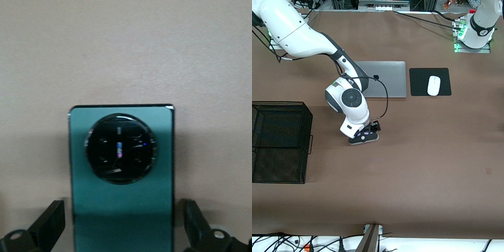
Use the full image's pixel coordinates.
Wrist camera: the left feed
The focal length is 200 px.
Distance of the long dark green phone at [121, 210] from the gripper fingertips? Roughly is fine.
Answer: 3 cm
